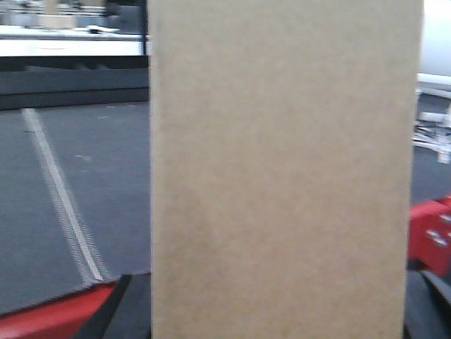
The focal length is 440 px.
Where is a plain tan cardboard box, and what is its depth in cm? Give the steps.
Position in the image: (282, 84)
Endpoints: (153, 195), (407, 195)
Apparent size = 407 - 153 = 254 px
Actual size ≈ 5.0 cm
Depth = focal length × actual size / apparent size = 440 × 5.0 / 254 = 8.7 cm
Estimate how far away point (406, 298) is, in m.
0.10
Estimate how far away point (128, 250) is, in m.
0.59
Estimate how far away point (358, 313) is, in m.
0.09
